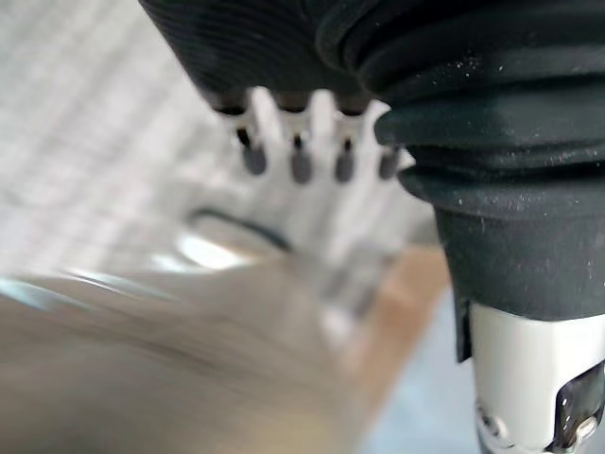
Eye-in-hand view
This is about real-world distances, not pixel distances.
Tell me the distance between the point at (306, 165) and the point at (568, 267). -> 14.3 cm.
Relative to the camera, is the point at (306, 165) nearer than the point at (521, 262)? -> No.
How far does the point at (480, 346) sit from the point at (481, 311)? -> 1.3 cm.
